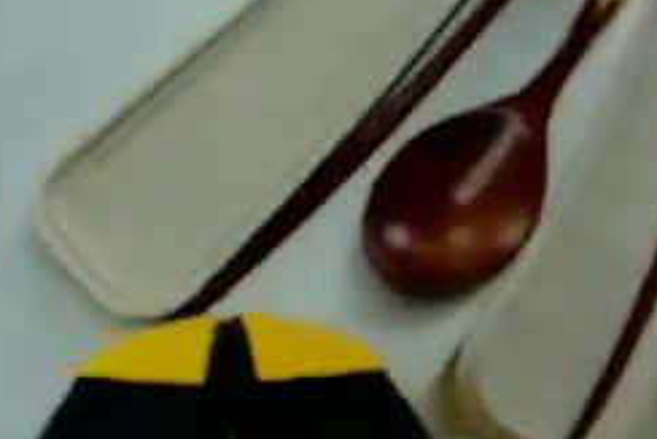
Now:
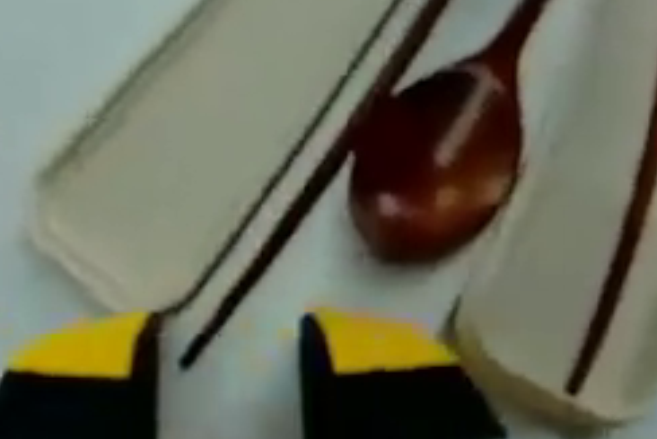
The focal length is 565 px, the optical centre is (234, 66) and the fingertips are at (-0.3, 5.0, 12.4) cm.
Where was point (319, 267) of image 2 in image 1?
[325, 292]
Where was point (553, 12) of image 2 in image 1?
[590, 63]
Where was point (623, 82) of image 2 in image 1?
[655, 140]
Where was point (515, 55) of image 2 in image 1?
[548, 102]
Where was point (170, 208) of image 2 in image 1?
[177, 217]
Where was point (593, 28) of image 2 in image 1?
[630, 83]
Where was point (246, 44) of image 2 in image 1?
[275, 63]
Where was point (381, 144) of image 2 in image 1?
[400, 175]
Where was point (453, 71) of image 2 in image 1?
[483, 111]
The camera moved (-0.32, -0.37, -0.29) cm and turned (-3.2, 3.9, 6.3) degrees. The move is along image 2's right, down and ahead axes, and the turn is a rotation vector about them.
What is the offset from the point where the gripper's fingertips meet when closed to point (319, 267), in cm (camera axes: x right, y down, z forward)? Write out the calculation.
In image 1: (325, 292)
Lens distortion: too large to triangulate
Depth: about 13.0 cm
Right of the camera: about 2.0 cm
Down from the camera: about 4.9 cm
Offset = (right, down, depth) - fingertips = (2.0, 4.9, 13.0) - (-0.3, 5.0, 12.4) = (2.3, -0.1, 0.6) cm
Would the fingertips close on that exact spot? maybe
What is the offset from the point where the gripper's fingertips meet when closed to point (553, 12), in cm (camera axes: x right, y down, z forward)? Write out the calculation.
In image 1: (590, 63)
Lens distortion: too large to triangulate
Depth: about 16.7 cm
Right of the camera: about 10.7 cm
Down from the camera: about -1.8 cm
Offset = (right, down, depth) - fingertips = (10.7, -1.8, 16.7) - (-0.3, 5.0, 12.4) = (11.0, -6.8, 4.3) cm
Would the fingertips close on that exact spot? no
